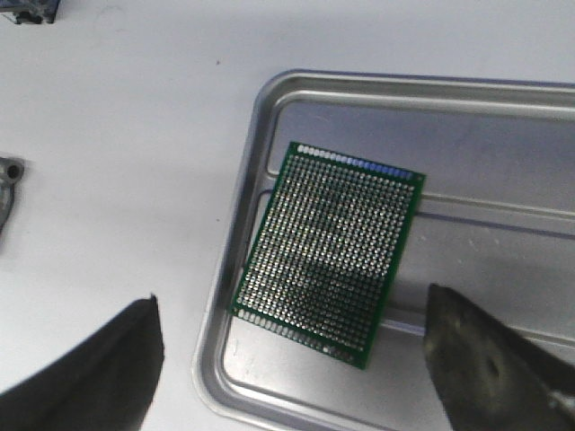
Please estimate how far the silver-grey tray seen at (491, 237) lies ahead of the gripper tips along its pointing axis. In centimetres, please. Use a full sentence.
Along the tool axis, the silver-grey tray seen at (491, 237) sits beyond the tool tip by 5.6 centimetres.

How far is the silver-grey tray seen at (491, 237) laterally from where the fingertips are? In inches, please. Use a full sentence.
In the left-right direction, the silver-grey tray seen at (491, 237) is displaced from the claw by 2.9 inches to the right.

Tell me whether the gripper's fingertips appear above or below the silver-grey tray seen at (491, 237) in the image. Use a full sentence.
The gripper's fingertips appear below the silver-grey tray seen at (491, 237) in the image.

